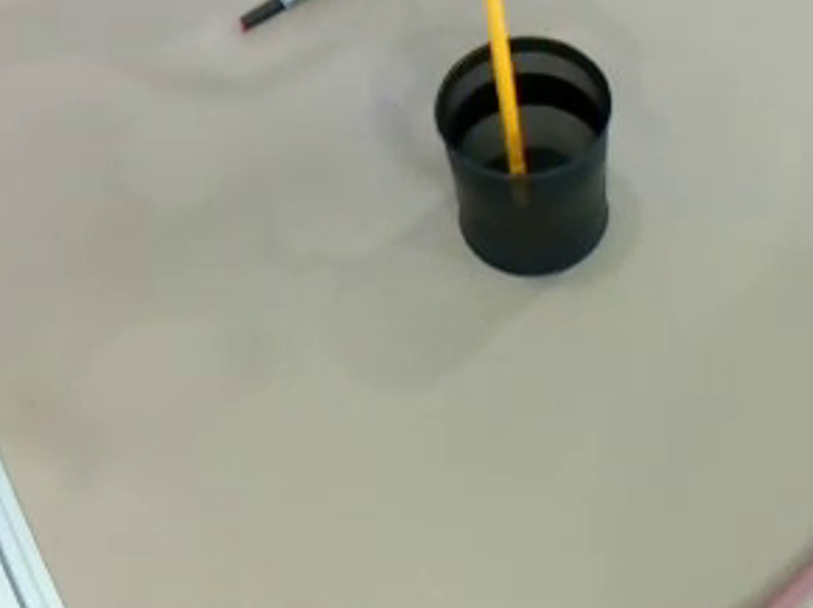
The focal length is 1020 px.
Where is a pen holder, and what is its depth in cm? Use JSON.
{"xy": [525, 225], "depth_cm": 49.3}
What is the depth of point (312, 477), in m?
0.502
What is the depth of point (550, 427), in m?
0.504
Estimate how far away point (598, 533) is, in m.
0.481
